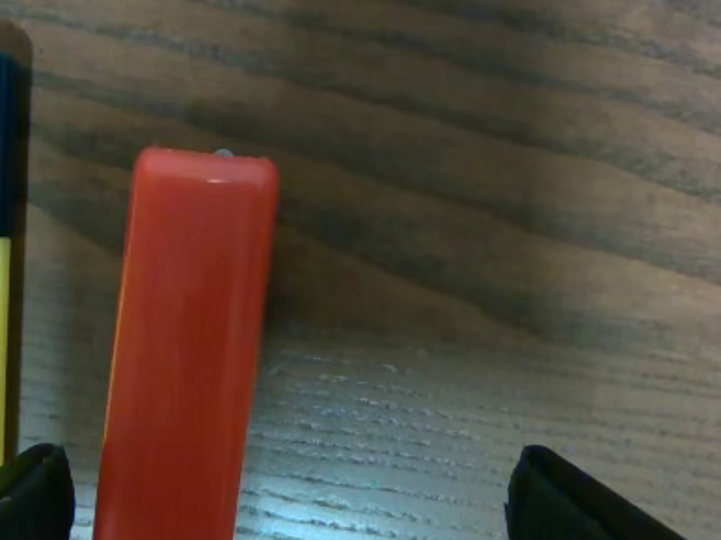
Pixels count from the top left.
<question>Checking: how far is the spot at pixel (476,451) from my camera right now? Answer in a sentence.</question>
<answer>Its depth is about 0.130 metres.</answer>
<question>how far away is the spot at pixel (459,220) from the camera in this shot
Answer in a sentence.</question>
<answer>I'd estimate 0.125 metres.</answer>
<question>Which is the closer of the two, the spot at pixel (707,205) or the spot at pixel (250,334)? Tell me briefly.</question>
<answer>Should be the spot at pixel (250,334).</answer>
